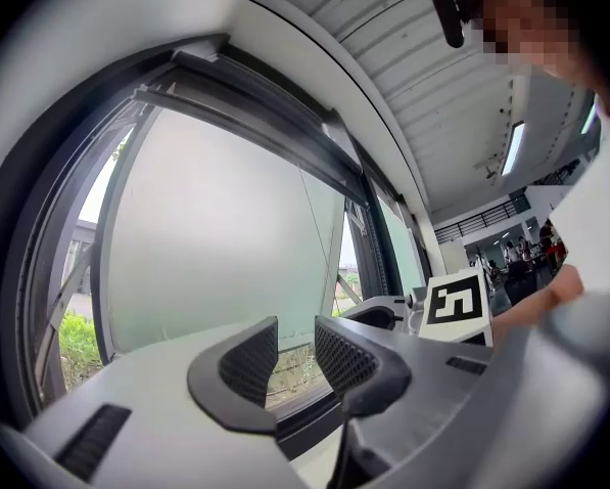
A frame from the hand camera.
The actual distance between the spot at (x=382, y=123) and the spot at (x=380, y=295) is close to 144.1cm.
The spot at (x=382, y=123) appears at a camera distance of 109.3cm.
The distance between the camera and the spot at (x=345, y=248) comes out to 72.6cm.
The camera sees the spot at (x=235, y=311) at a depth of 42.2cm.
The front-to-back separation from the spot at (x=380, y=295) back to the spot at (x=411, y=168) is 119.6cm.
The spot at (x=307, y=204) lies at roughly 62.6cm from the camera.
